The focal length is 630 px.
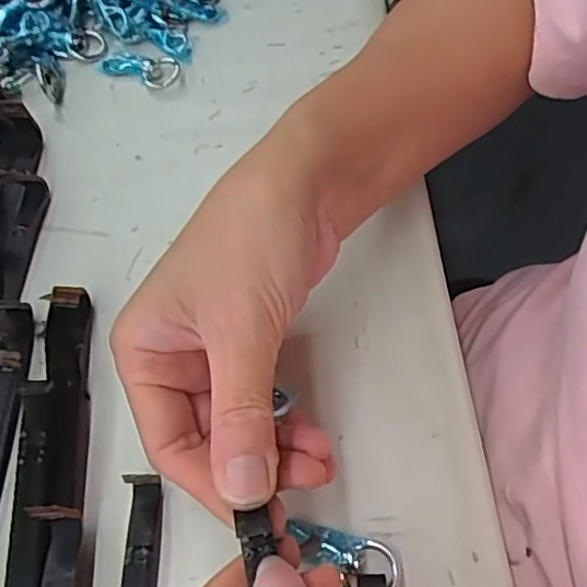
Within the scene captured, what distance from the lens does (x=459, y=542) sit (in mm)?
235

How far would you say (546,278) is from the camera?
1.270 ft

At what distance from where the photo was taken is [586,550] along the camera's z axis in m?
0.248

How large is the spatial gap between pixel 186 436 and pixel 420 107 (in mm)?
175

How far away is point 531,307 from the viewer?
1.213 ft

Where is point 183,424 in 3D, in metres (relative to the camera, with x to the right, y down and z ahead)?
(-0.039, 0.047, 0.225)

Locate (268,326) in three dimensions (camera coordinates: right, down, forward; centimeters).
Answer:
(-0.8, 1.1, 20.9)

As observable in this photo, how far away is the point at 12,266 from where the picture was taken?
329 millimetres

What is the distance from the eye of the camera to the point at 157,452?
0.220 metres

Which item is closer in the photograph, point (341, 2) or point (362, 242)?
point (362, 242)

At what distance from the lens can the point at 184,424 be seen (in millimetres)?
225

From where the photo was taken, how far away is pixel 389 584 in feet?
0.744

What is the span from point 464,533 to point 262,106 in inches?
10.09

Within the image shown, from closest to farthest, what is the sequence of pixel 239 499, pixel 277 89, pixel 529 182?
pixel 239 499
pixel 277 89
pixel 529 182

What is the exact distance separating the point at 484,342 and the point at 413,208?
0.380ft

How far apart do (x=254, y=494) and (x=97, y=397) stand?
0.123 meters

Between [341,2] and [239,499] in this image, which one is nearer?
[239,499]

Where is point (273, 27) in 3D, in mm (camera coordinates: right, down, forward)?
(-12, -167, 405)

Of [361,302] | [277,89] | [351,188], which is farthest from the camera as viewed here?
[277,89]

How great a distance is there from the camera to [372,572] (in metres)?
0.230

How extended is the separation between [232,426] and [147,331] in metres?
0.046

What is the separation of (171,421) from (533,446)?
17.8cm

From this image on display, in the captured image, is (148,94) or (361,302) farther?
(148,94)
